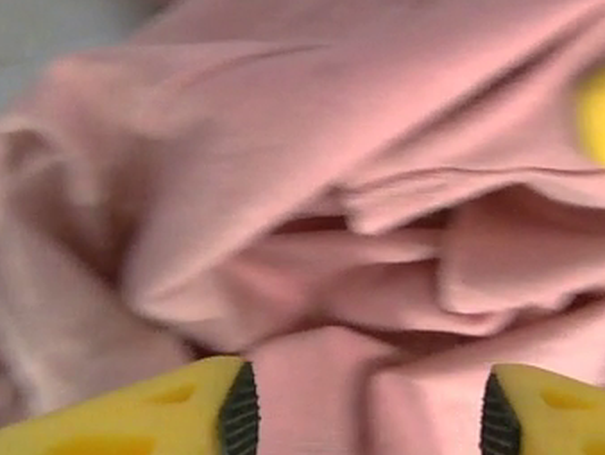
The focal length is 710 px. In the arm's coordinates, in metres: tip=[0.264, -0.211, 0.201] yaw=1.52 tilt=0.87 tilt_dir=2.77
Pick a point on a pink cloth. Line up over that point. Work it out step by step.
Pink cloth: at (323, 176)
Spot straight below the gripper: (191, 398)
Error right in the picture ≈ 0.003 m
Error up in the picture ≈ 0.040 m
Picture right, in the arm's axes = (cos(yaw), sin(yaw)) = (cos(1.52), sin(1.52)) = (0.051, 0.999)
Picture up, in the arm's axes = (-sin(yaw), cos(yaw)) = (-0.999, 0.051)
Move = error right × picture right + error up × picture up = 0.003 × (0.051, 0.999) + 0.040 × (-0.999, 0.051) = (-0.040, 0.005) m
New position = tip + move = (0.264, -0.211) + (-0.040, 0.005) = (0.224, -0.206) m
Distance to move = √((-0.040)² + 0.005²) = 0.040 m
Already lined up (within 0.02 m)? 0.040 ≥ 0.02, so no
